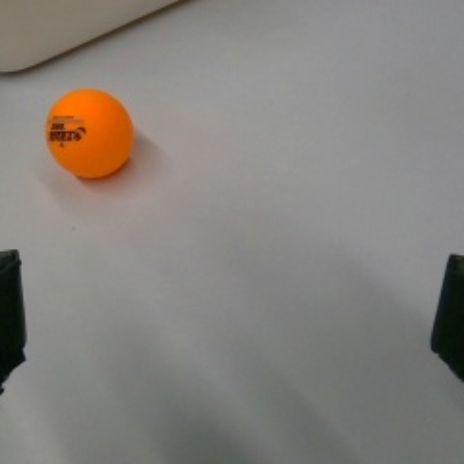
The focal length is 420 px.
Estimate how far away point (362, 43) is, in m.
0.256
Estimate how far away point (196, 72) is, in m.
0.256
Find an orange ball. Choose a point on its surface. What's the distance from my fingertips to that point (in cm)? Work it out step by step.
Where the fingertips would meet: pixel (218, 256), depth ≈ 11.2 cm
Orange ball: pixel (89, 130), depth ≈ 17.9 cm
Forward = object depth − fingertip depth = 17.9 − 11.2 = 6.7 cm
Right of the fingertips ≈ -4.9 cm
Down from the fingertips ≈ -5.0 cm
Total distance = √(forward² + right² + down²) = √(6.7² + (-4.9)² + (-5.0)²) = 9.7 cm
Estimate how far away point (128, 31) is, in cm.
29.7
